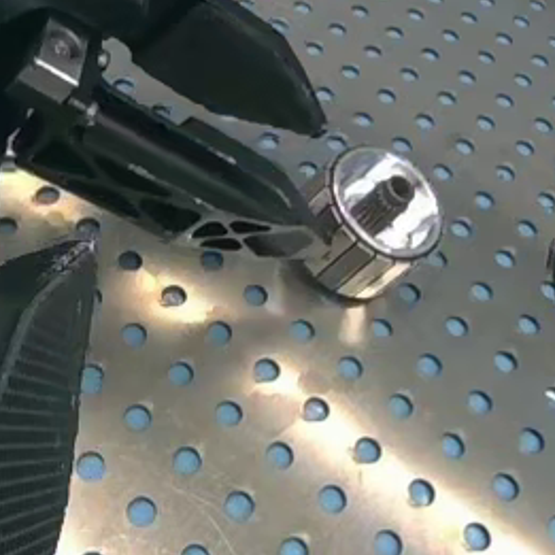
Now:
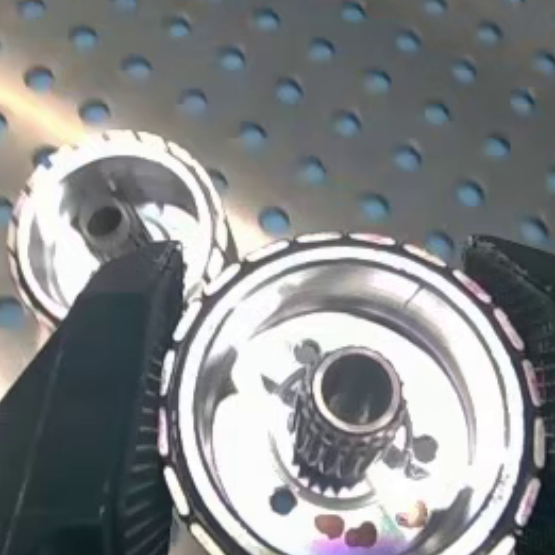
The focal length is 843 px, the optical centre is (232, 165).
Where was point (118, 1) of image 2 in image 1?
hidden
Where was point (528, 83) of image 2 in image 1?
[511, 243]
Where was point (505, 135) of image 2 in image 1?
[489, 282]
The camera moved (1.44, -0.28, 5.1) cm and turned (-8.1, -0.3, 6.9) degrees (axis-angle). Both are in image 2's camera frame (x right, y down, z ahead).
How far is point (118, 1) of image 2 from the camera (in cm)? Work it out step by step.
In image 1: hidden, so can't triangulate
Estimated depth ≈ 21.0 cm
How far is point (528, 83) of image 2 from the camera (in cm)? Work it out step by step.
In image 1: (511, 243)
Lens distortion: small
With the camera's turn undone = (511, 243) rotated by (8.1, 0.3, -6.9) degrees = (516, 89)
Parallax in x = 516 − 528 = -12 px
Pixels from centre = 516 − 232 = 284 px
Depth = (focal length × move right − pixels from centre × move ahead) ÷ parallax = (843 × 1.44 − 284 × 5.1) ÷ (-12) = (1213.92 − 1448.4) ÷ (-12) = -234.48 ÷ (-12) = 19.5 cm
